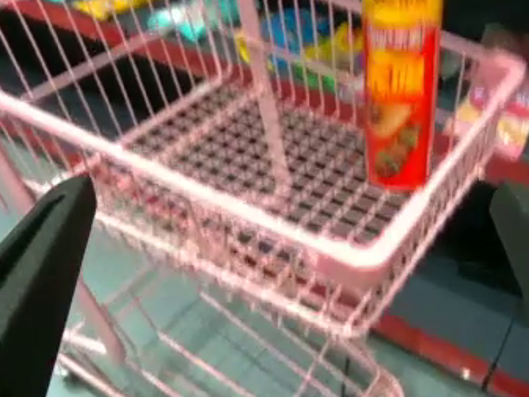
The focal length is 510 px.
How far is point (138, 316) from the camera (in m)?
1.112
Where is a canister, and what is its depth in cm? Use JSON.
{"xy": [401, 68], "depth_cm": 44.1}
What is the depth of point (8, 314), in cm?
8.7
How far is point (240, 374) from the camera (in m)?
1.019
